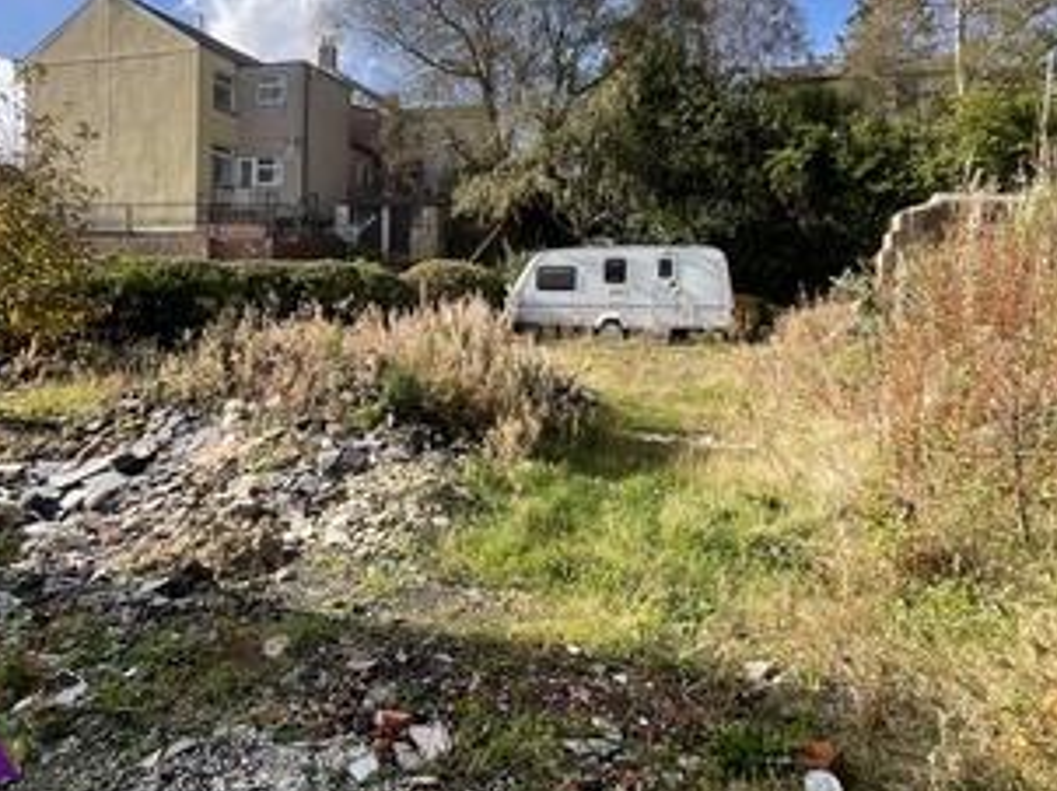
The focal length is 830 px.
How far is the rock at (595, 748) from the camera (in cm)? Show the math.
Edges: (563, 746), (620, 746)
True size ~ 17.0 cm
Apparent size = 620 - 563 = 57 px
Distance from the camera = focal length * true size / apparent size = 830 * 17.0 / 57 = 247.5 cm
